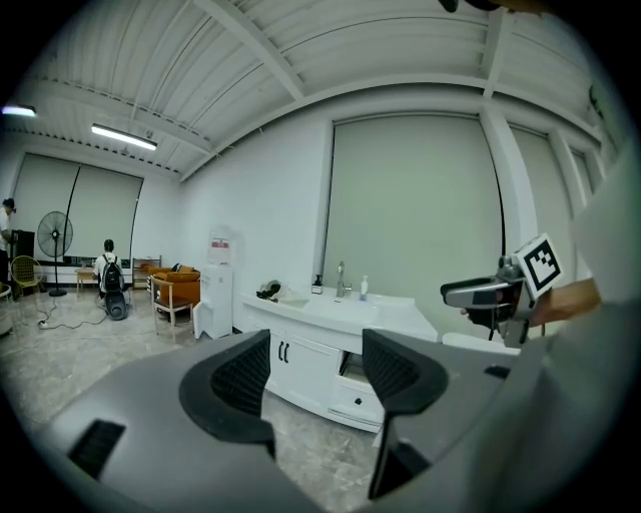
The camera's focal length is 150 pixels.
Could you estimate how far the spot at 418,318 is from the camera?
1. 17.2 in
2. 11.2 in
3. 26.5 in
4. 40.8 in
3. 26.5 in
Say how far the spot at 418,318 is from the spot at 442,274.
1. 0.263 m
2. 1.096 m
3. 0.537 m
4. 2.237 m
3. 0.537 m
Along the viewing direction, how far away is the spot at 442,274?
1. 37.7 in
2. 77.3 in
1. 37.7 in
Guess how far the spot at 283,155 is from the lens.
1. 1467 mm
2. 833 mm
1. 1467 mm
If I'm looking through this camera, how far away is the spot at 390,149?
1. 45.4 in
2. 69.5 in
1. 45.4 in
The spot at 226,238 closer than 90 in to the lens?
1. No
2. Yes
2. Yes
